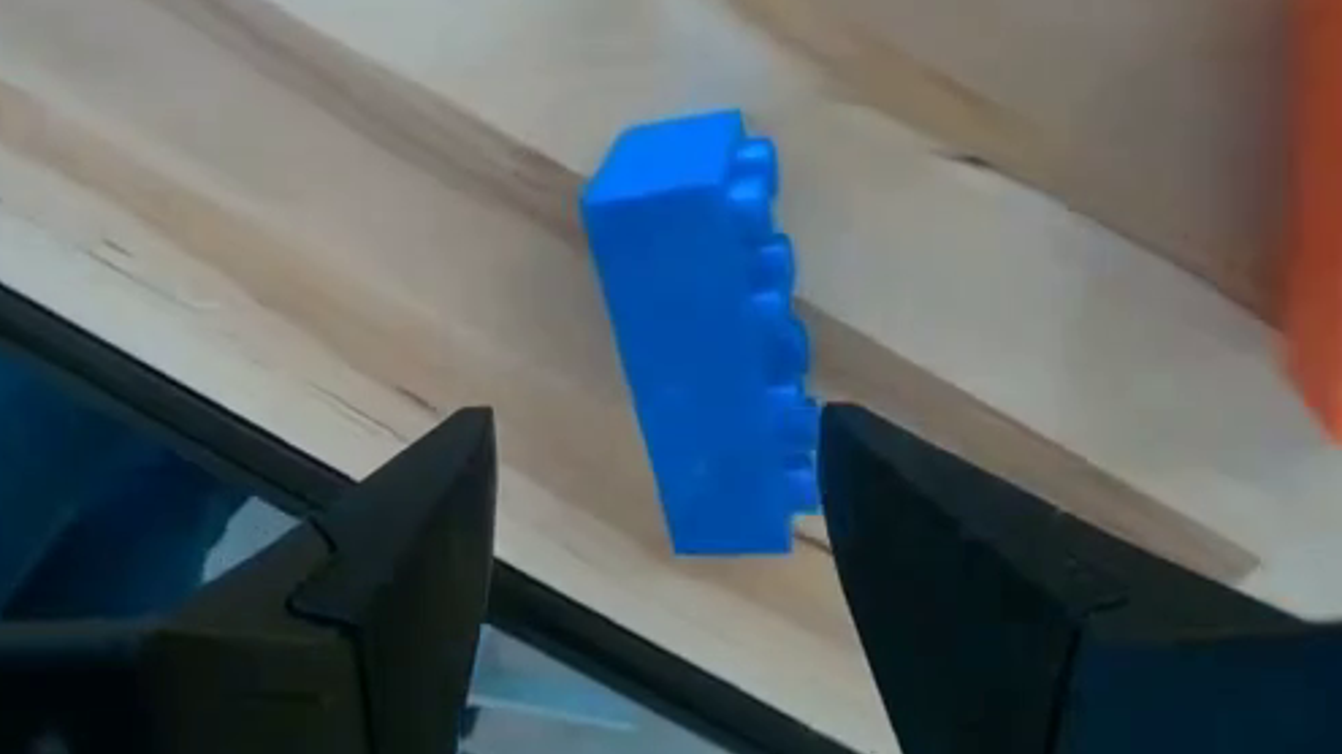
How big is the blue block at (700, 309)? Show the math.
Real size ≈ 6.9 cm
Edge pixels: (667, 120), (742, 550)
Size in the image = √((742 - 667)² + (550 - 120)²) = 436 px
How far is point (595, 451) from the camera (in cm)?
17.9
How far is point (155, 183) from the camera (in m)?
0.172
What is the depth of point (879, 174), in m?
0.139
